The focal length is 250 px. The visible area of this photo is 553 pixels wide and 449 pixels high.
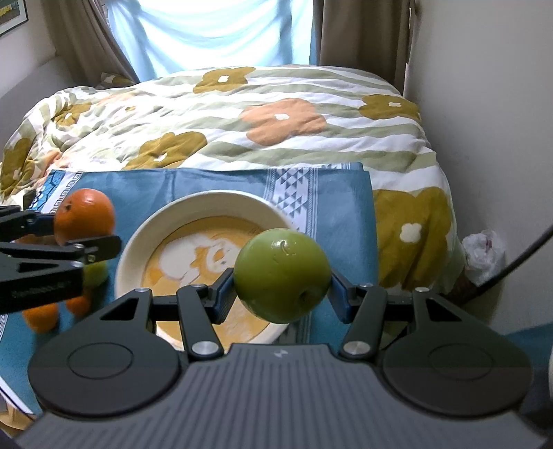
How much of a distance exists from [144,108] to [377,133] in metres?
0.939

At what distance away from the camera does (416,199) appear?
1.731ft

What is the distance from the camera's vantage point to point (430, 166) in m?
0.575

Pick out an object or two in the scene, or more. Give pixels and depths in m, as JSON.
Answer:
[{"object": "green fruit", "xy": [95, 275], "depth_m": 0.236}, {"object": "green apple", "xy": [282, 275], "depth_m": 0.110}, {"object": "blue patterned cloth", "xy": [214, 183], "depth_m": 0.360}, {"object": "flowered quilt", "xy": [242, 121], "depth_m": 0.802}, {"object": "white wall", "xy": [484, 103], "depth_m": 0.550}, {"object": "crumpled white bag", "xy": [484, 252], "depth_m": 0.528}]

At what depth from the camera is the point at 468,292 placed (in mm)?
518

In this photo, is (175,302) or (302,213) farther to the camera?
(302,213)

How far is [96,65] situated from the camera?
123.8 cm

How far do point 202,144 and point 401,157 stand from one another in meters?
0.575

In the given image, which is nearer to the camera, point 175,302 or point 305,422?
point 305,422

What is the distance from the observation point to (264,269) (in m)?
0.112

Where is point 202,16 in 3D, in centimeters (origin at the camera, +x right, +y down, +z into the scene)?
(-45.0, -114.2, 113.3)

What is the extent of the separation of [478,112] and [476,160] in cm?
15.8

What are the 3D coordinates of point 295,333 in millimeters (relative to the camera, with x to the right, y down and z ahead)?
(15, 113, 221)

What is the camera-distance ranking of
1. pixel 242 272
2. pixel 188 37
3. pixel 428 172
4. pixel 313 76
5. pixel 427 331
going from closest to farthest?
pixel 427 331 < pixel 242 272 < pixel 428 172 < pixel 313 76 < pixel 188 37

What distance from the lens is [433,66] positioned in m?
0.816

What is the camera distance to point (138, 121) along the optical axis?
89.6 cm

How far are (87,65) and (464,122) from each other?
7.101 feet

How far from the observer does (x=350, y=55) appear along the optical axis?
3.755 ft
